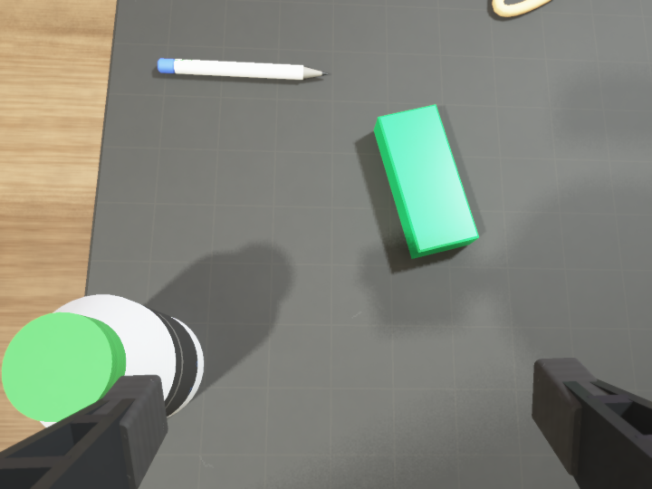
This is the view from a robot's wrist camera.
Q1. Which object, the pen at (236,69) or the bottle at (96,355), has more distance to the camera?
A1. Farther: the pen

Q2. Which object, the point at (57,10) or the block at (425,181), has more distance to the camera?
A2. Farther: the point at (57,10)

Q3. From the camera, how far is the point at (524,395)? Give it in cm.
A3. It's 25.1 centimetres away.

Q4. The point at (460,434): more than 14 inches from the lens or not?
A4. nope

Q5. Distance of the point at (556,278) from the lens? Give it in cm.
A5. The camera is 26.4 centimetres from the point at (556,278).

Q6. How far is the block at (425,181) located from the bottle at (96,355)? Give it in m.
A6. They're about 0.163 metres apart.

